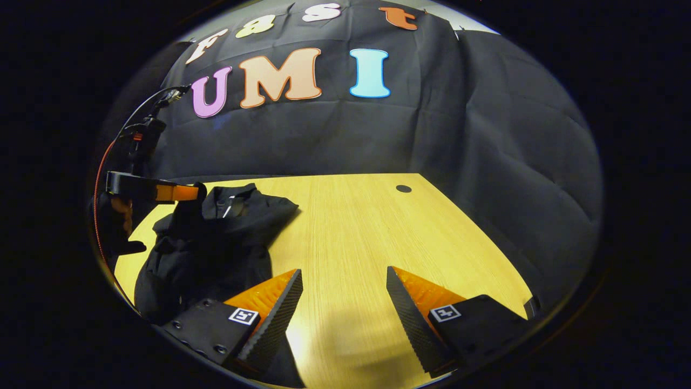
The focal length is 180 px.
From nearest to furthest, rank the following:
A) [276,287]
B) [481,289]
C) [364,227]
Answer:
[276,287] → [481,289] → [364,227]

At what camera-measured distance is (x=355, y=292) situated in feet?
0.793

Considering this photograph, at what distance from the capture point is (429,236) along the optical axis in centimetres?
35.4

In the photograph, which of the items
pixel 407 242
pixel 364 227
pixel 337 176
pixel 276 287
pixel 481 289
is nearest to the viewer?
pixel 276 287

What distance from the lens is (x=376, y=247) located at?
1.080 ft

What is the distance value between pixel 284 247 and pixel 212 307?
0.266m

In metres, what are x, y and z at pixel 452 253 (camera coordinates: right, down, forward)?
(0.225, 0.097, 0.306)

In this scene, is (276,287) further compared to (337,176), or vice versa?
(337,176)

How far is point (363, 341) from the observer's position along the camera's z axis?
168 mm

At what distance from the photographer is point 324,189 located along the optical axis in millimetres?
545

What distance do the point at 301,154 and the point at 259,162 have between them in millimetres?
205

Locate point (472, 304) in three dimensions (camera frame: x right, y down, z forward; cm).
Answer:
(7.1, 5.8, 6.4)

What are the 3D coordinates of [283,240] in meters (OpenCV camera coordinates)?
(-0.118, 0.067, 0.339)

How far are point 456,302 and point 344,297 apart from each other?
188 millimetres

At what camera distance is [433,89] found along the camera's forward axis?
515 millimetres

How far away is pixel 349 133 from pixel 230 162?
0.583 m

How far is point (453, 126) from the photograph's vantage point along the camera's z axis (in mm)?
612

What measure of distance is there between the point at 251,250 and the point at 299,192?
0.285m

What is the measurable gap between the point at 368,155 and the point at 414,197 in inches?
12.34

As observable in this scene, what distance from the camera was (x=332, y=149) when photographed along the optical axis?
0.705 metres

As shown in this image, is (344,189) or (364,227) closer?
(364,227)

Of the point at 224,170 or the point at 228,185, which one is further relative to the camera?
the point at 224,170

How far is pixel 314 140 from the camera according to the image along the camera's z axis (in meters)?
0.684
